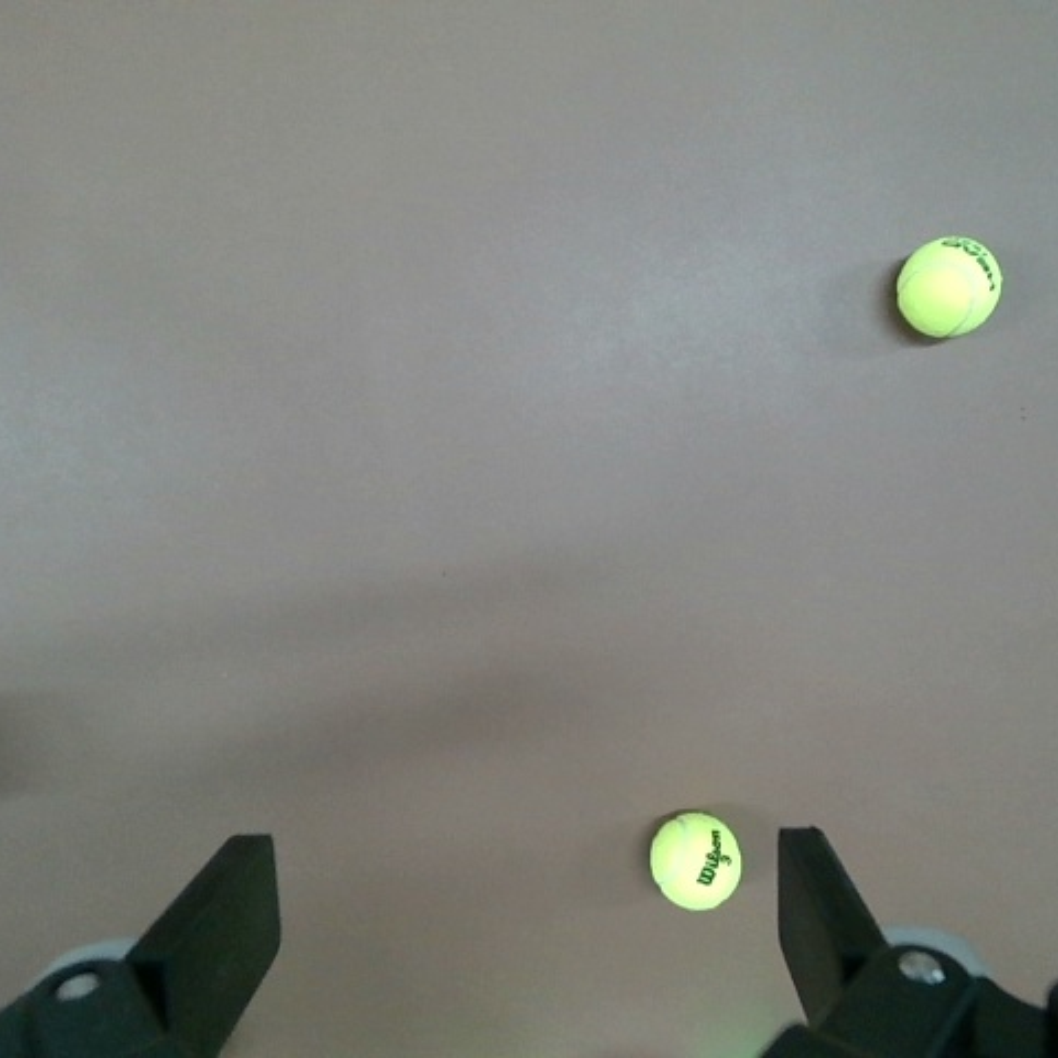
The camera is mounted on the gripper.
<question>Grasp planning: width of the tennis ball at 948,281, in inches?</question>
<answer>2.6 inches or so.</answer>
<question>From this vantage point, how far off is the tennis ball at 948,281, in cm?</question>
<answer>Somewhere near 56.9 centimeters.</answer>
